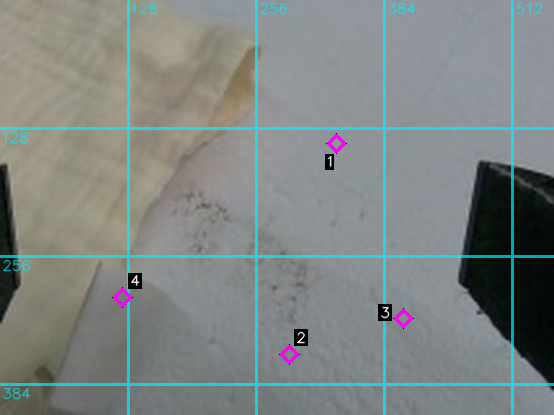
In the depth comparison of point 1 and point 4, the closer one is point 4.
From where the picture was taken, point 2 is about 5.9 inches away.
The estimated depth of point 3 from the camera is 6.5 inches.
